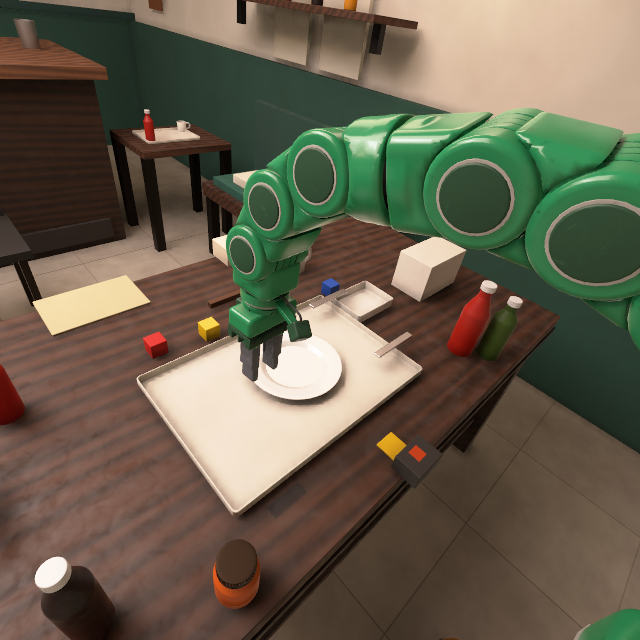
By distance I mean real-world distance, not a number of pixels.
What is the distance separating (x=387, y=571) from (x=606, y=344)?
1.387 meters

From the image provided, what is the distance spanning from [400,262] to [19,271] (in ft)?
6.283

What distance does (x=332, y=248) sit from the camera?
144.5 cm

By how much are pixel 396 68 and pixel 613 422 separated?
210.3cm

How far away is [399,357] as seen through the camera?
3.327 ft

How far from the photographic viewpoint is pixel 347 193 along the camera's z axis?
1.139 ft

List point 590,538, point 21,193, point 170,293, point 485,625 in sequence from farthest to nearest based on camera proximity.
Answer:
1. point 21,193
2. point 590,538
3. point 485,625
4. point 170,293

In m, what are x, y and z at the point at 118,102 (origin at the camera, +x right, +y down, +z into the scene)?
(-2.122, -2.291, 4.055)

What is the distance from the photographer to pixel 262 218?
42.3 cm

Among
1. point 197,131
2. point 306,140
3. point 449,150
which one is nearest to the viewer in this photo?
point 449,150

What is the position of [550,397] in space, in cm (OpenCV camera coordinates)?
(122.4, 41.2, 204.5)

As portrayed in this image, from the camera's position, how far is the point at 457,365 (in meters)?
1.027

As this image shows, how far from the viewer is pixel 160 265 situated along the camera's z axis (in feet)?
8.329

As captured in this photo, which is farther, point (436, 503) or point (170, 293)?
point (436, 503)

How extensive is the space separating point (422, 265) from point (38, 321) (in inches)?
41.40

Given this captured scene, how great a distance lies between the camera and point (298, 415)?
83.3 cm

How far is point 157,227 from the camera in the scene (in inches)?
100.64

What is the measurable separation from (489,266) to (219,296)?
1.504 meters

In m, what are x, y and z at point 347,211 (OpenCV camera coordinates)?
(0.026, -0.102, 0.362)

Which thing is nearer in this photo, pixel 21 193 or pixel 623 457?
pixel 623 457

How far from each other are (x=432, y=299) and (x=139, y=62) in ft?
14.127

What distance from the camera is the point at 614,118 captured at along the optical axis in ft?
4.901

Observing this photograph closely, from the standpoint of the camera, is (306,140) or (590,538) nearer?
(306,140)
